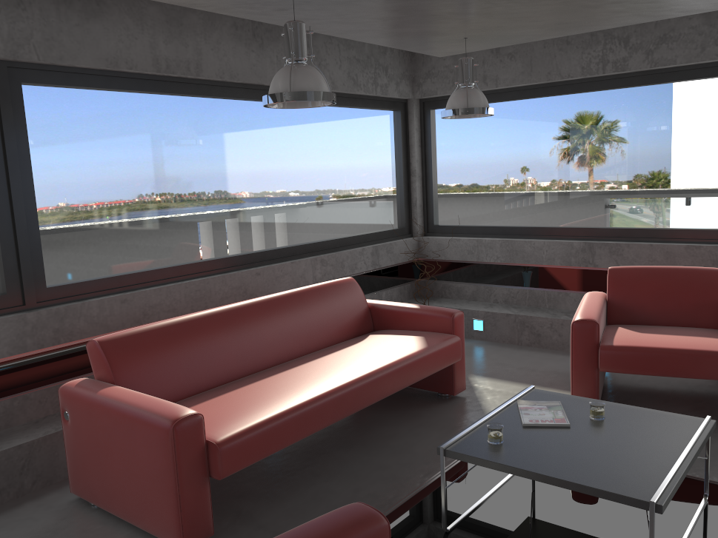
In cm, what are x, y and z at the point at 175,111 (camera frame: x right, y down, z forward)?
(-137, -117, 490)

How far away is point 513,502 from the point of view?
3365 mm

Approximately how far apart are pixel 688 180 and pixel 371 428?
3547 mm

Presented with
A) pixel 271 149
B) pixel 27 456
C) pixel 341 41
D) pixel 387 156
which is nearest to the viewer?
pixel 27 456

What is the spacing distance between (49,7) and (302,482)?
10.5ft

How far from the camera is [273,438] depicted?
3279mm

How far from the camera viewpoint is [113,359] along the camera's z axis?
3.56 metres

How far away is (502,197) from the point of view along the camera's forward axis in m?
6.78

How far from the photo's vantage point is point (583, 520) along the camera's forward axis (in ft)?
10.4

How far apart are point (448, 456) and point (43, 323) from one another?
2628 mm

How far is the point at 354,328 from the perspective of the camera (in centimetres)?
503

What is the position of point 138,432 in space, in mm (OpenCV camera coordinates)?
(-1026, 761, 3058)

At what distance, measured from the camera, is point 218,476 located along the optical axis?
10.0ft

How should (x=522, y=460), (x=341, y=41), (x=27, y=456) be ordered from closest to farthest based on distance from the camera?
(x=522, y=460) → (x=27, y=456) → (x=341, y=41)

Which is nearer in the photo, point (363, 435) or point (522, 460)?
point (522, 460)

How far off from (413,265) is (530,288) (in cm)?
133

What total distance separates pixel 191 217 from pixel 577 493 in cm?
333

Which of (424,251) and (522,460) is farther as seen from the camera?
(424,251)

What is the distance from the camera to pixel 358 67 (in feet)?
20.7

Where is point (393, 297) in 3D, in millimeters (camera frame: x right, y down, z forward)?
(369, 307, 6963)

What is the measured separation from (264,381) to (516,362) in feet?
8.70

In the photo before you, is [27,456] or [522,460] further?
[27,456]

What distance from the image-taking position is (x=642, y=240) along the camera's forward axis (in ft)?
19.4
